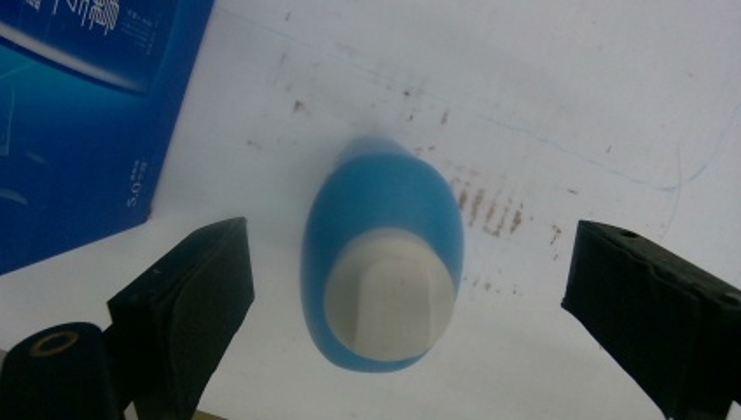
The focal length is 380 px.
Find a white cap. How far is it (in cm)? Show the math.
Pixel: (390, 293)
Endpoints: (358, 354), (420, 240)
Size in pixels = sqrt((420 - 358)^2 + (354 - 240)^2) = 130 px
Real size: about 3.2 cm
Depth = focal length * real size / size in pixels = 380 * 3.2 / 130 = 9.4 cm
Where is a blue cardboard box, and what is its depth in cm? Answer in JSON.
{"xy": [98, 55], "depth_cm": 16.7}
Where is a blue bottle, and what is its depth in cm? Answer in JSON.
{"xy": [381, 258], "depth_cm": 9.0}
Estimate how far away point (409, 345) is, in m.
0.092
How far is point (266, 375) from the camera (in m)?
0.306
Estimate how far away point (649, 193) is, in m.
0.288
